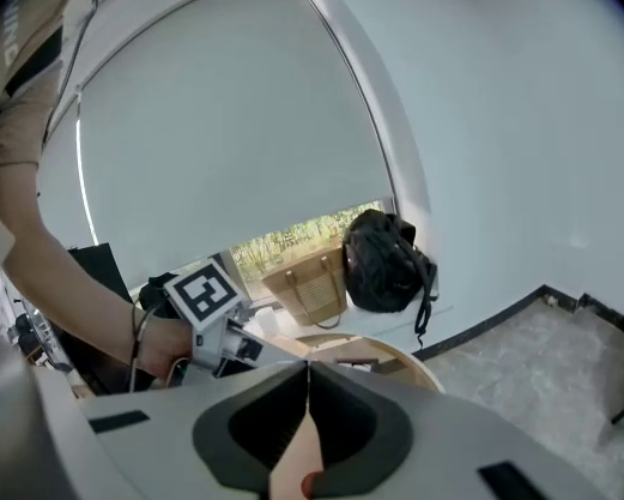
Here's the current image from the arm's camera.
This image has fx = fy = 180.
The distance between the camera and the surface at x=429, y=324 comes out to 651 mm.
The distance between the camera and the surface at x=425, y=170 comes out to 519 mm.
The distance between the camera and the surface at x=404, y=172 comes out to 642 mm.
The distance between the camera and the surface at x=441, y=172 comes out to 519 mm.
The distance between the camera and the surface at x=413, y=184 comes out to 605 mm.
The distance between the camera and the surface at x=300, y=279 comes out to 651 mm.
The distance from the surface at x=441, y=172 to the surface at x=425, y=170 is 65 mm.
